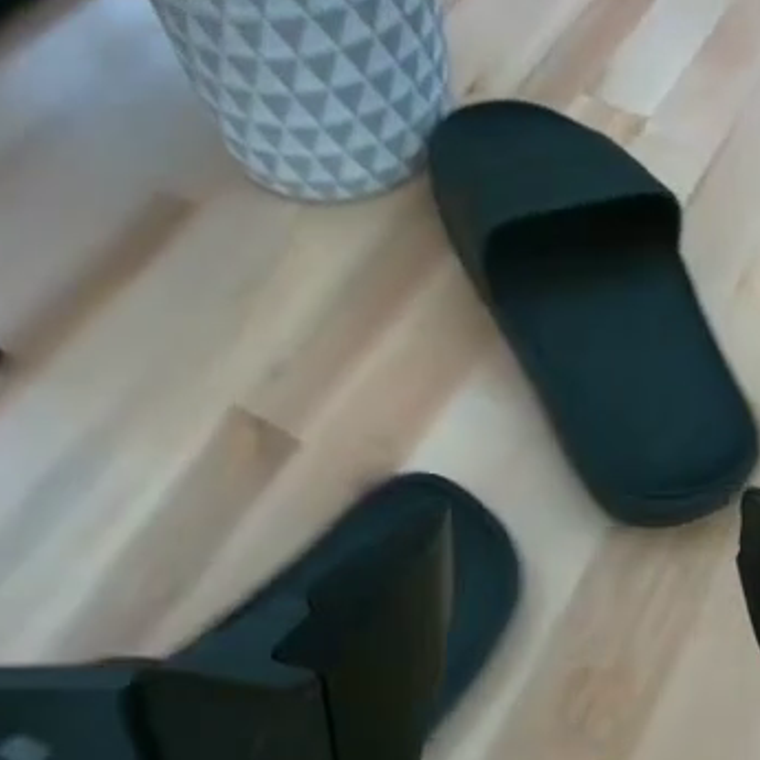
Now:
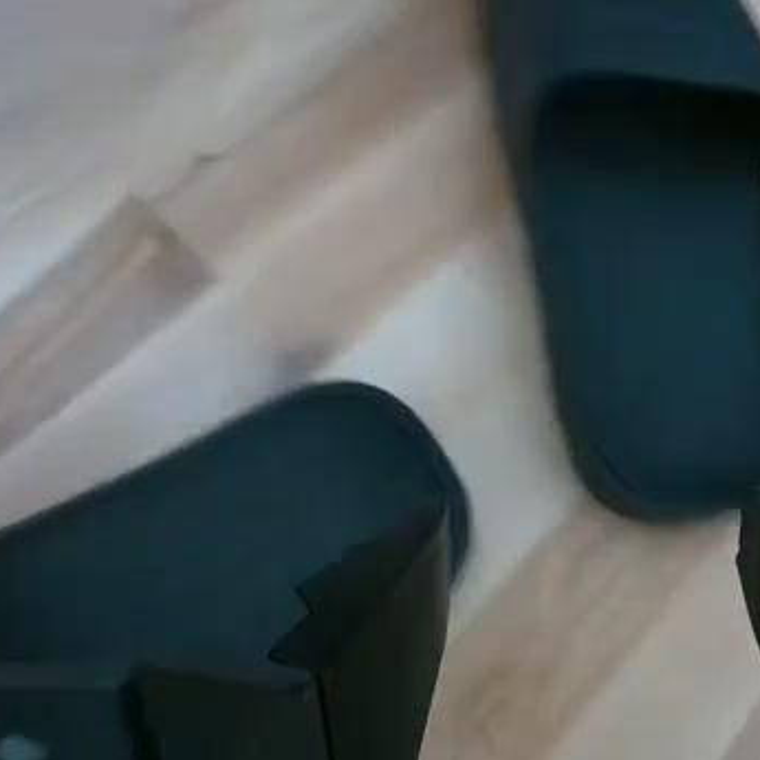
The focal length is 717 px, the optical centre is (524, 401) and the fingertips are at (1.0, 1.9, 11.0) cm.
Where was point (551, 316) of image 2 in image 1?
[546, 397]
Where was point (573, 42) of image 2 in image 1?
[492, 205]
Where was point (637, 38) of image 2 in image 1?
[539, 188]
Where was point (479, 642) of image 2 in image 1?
[559, 657]
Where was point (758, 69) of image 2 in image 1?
[636, 177]
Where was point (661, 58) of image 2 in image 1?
[560, 194]
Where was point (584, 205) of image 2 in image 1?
[545, 312]
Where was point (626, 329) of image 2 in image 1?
[601, 385]
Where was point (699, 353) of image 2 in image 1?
[662, 387]
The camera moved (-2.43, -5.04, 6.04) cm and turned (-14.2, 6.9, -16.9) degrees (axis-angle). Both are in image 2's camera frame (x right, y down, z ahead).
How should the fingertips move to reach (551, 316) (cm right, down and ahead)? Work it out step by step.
Match in image 1: (546, 397)
Lens distortion: small
Corrected for the turn = (546, 397) rotated by (14.2, -6.9, 16.9) degrees = (487, 211)
Disparity in y = 211 - 316 = -105 px
Pixels from centre = 211 - 401 = -190 px
Depth = (focal length × move down - pixels from centre × move ahead) / disparity = (717 × (-5.04) - (-190) × 6.04) / (-105) = (-3613.68 - (-1147.6)) / (-105) = -2466.08 / (-105) = 23.5 cm
Right of the camera = (x - centre x) × depth / focal length = (551 - 524) × 23.5 / 717 = 0.9 cm
Down from the camera = (y - centre y) × depth / focal length = (316 - 401) × 23.5 / 717 = -2.8 cm
From the fingertips = (right, down, depth) - fingertips = (0.9, -2.8, 23.5) - (1.0, 1.9, 11.0) = (-0.1, -4.7, 12.5) cm
Between the fingers? no
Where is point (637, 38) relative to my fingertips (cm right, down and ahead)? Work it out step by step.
Match in image 1: (539, 188)
Lens distortion: small
Corrected for the turn = (539, 188) rotated by (14.2, -6.9, 16.9) degrees = (547, -20)
Disparity in x = 547 - 637 = -90 px
Pixels from centre = 547 - 524 = 23 px
Depth = (focal length × move right - pixels from centre × move ahead) / disparity = (717 × (-2.43) - 23 × 6.04) / (-90) = (-1742.31 - 138.92) / (-90) = -1881.23 / (-90) = 20.9 cm
Right of the camera = (x - centre x) × depth / focal length = (637 - 524) × 20.9 / 717 = 3.3 cm
Down from the camera = (y - centre y) × depth / focal length = (38 - 401) × 20.9 / 717 = -10.6 cm
From the fingertips = (right, down, depth) - fingertips = (3.3, -10.6, 20.9) - (1.0, 1.9, 11.0) = (2.3, -12.5, 9.9) cm
Between the fingers? no
